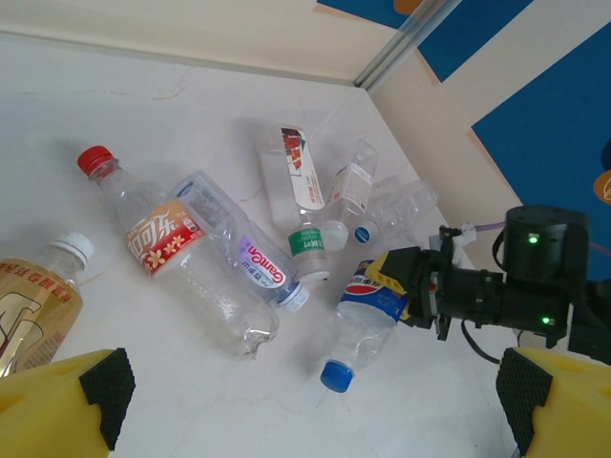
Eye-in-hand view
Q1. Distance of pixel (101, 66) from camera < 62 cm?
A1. Yes.

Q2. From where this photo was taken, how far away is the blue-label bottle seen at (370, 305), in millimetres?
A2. 422 mm.

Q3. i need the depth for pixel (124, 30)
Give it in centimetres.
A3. 48 cm.

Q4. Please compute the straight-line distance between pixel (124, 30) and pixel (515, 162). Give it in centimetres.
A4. 67 cm.

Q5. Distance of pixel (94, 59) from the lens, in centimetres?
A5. 45 cm.

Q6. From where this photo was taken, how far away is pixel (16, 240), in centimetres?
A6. 31 cm.

